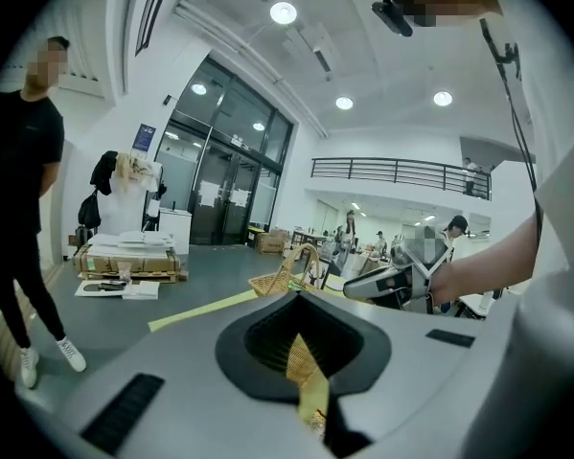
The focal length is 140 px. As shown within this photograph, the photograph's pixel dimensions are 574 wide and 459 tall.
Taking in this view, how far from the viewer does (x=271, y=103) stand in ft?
11.371

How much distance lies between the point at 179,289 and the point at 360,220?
24.841 feet

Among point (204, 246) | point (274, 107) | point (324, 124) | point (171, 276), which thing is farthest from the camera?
point (324, 124)

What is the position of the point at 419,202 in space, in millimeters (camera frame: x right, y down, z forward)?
(3718, -730, 3139)

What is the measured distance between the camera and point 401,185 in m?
3.387

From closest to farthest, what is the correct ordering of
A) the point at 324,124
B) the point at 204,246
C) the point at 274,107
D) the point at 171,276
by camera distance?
the point at 171,276 < the point at 204,246 < the point at 274,107 < the point at 324,124

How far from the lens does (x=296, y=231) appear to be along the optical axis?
4299 millimetres

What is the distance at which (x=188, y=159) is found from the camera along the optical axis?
2.527 meters

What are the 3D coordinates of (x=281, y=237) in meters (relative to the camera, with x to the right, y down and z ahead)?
(-0.160, 0.213, 4.008)

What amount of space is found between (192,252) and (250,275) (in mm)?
1324

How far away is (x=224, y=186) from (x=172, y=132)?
1.658 metres

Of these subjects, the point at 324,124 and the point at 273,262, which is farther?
the point at 324,124

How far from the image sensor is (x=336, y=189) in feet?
14.992

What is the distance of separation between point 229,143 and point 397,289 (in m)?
3.846

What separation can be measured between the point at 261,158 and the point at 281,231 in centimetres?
215.9

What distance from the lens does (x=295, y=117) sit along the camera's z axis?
3995 millimetres

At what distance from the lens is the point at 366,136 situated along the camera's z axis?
4.038 meters

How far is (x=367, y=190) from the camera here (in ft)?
13.059

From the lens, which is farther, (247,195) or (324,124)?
(324,124)

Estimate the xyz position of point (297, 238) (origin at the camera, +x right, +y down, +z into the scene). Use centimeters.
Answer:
(31.3, 25.8, 429.3)

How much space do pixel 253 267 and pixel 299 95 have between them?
5.141 m

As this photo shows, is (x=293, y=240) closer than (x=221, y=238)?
No

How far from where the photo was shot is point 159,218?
79.17 inches
